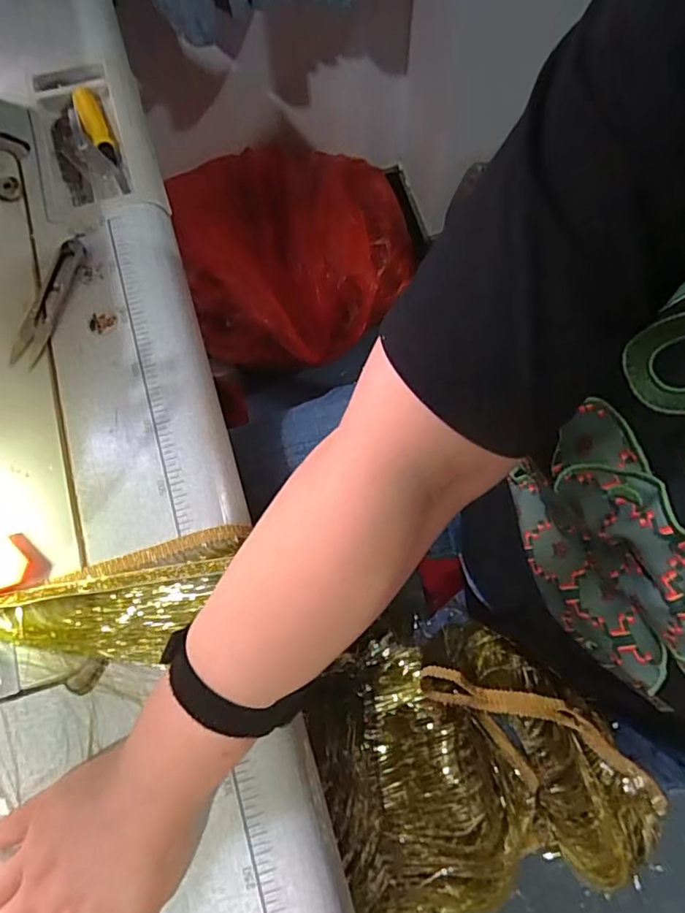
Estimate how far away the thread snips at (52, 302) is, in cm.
47.9
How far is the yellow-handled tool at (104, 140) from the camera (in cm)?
53.8
